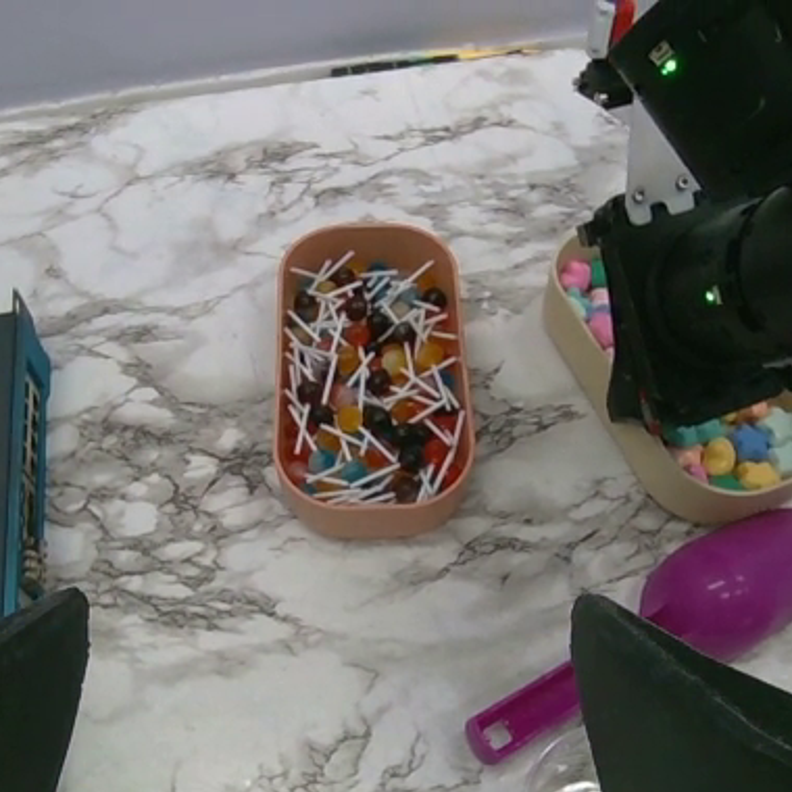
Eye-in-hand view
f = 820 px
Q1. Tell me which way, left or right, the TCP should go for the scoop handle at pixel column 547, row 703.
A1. right

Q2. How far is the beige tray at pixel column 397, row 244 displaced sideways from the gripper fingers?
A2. 2.6 cm right

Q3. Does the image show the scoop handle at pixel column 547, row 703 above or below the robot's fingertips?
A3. below

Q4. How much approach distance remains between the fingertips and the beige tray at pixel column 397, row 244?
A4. 35.5 cm

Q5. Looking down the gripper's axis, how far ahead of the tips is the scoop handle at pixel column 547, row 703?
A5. 8.9 cm

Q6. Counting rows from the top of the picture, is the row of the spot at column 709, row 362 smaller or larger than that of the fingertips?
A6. smaller

